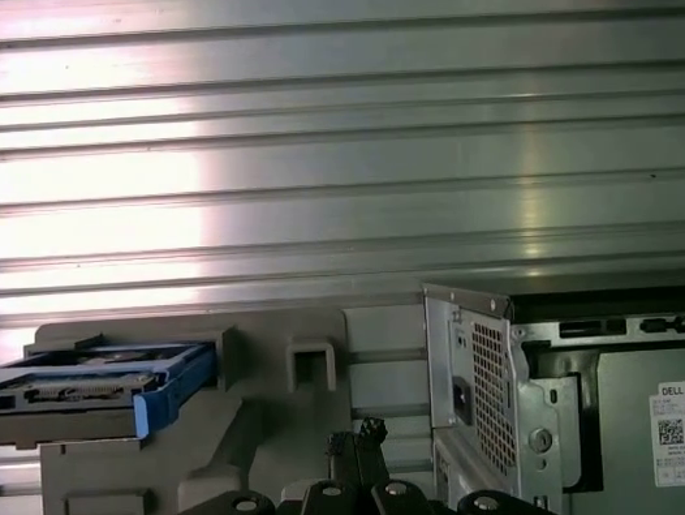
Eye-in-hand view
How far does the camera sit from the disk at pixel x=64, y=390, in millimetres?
211 millimetres
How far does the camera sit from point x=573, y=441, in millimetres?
202 millimetres
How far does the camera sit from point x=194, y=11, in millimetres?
366 millimetres
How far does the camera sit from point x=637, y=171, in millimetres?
382 millimetres
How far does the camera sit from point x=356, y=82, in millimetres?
372 millimetres
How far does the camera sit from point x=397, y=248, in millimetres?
372 millimetres
